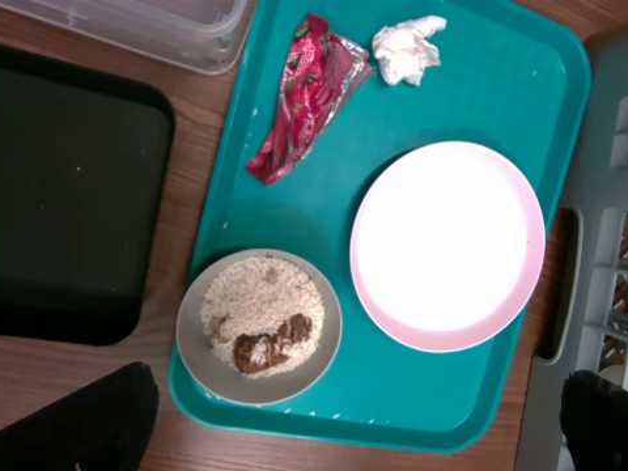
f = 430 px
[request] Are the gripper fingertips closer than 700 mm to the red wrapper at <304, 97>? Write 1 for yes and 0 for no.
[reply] 1
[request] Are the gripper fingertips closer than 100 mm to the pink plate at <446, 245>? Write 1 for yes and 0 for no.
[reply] 0
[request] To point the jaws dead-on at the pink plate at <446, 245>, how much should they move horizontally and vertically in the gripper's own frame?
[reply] right 78 mm, then down 106 mm
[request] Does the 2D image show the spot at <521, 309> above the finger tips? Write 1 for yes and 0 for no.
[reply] 1
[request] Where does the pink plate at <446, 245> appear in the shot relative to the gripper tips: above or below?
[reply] above
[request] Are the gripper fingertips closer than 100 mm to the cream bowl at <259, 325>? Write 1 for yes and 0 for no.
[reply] 0
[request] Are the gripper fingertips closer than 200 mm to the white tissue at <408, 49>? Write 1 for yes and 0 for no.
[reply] 0
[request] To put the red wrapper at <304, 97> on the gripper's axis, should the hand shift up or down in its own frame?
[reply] up
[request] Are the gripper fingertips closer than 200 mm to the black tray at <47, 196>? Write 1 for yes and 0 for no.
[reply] 0
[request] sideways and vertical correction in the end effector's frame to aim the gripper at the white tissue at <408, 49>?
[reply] right 38 mm, then up 58 mm
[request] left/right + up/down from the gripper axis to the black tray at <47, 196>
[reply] left 231 mm, then down 38 mm
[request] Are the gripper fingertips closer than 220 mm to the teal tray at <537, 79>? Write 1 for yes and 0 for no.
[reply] 0
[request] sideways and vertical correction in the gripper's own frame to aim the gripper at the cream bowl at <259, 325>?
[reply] left 80 mm, then down 139 mm
